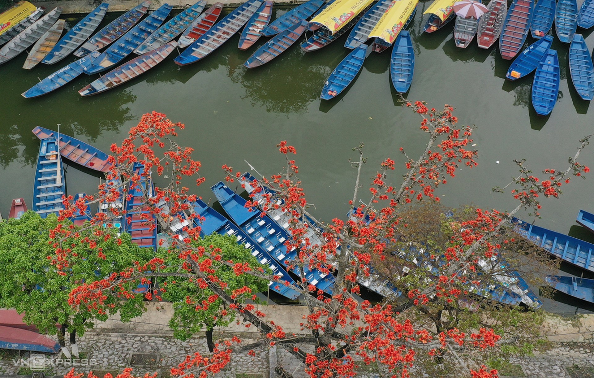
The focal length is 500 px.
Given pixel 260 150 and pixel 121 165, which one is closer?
pixel 121 165

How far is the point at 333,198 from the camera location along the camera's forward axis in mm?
26531

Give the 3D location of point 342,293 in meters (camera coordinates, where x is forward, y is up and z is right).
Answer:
(15.69, -3.24, 1.41)

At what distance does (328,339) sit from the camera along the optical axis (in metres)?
16.6

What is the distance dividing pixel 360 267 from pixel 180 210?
668cm

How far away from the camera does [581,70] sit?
30.8m

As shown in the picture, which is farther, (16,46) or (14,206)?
(16,46)

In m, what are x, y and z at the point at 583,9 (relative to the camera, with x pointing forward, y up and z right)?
(33.84, 12.06, 19.22)

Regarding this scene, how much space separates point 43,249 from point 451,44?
28056 mm

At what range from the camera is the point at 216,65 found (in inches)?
1300

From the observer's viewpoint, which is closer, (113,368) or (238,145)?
(113,368)

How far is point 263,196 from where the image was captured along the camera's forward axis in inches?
671

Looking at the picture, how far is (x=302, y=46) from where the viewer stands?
107 feet

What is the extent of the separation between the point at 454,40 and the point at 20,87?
2818cm

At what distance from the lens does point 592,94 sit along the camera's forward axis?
29984 mm

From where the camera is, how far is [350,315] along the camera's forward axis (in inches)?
614

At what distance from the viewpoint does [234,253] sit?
18.8 m

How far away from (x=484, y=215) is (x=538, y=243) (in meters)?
8.93

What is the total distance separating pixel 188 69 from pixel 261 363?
66.9 feet

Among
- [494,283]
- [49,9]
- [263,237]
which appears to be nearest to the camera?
[494,283]

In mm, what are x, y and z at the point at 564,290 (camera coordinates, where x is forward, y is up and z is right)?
(22406, -4501, 11901)

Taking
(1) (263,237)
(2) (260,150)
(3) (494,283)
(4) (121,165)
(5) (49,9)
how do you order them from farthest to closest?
1. (5) (49,9)
2. (2) (260,150)
3. (1) (263,237)
4. (3) (494,283)
5. (4) (121,165)

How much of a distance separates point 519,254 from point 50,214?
60.3ft
